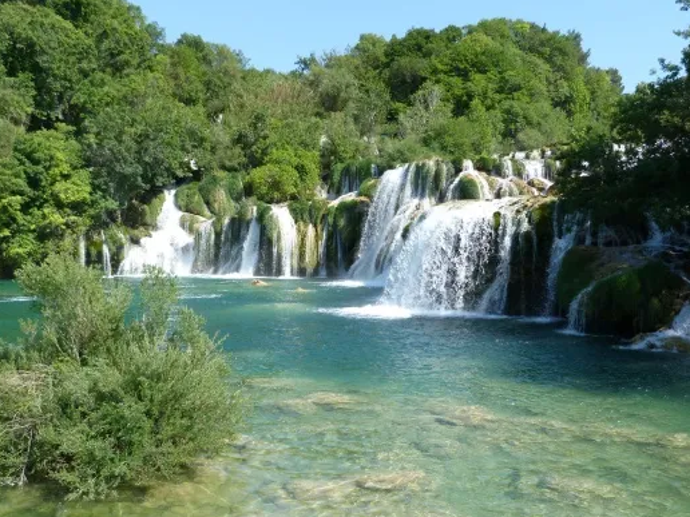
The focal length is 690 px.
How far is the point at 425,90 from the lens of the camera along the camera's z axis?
56.5 meters

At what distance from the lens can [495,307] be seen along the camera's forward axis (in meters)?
23.6

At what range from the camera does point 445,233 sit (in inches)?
986

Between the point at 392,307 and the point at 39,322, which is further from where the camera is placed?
the point at 392,307

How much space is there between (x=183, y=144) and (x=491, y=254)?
1029 inches

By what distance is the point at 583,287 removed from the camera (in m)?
20.0

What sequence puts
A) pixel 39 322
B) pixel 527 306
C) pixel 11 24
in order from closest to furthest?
pixel 39 322, pixel 527 306, pixel 11 24

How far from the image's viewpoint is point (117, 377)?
764 centimetres

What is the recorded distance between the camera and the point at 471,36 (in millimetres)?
62454

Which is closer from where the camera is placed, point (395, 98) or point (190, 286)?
point (190, 286)

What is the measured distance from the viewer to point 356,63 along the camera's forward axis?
219 ft

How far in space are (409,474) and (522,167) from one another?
27.6 m

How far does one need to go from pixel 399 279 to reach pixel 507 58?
134 feet

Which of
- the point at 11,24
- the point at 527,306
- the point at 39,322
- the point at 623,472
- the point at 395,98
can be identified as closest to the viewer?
the point at 623,472

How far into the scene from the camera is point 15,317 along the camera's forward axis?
73.5 feet

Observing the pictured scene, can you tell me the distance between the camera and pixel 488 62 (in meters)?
59.7

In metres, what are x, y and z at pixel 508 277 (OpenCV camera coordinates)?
(5.49, 0.63, 23.45)

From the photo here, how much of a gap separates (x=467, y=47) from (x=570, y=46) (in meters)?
22.5

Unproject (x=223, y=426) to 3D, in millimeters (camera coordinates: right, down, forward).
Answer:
(-1444, 2009, 8159)

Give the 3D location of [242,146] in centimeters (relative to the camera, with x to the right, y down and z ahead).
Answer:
(-716, -786, 4803)

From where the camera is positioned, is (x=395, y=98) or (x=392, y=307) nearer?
(x=392, y=307)

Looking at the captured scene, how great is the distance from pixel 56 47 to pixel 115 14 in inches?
532

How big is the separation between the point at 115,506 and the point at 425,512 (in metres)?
3.29
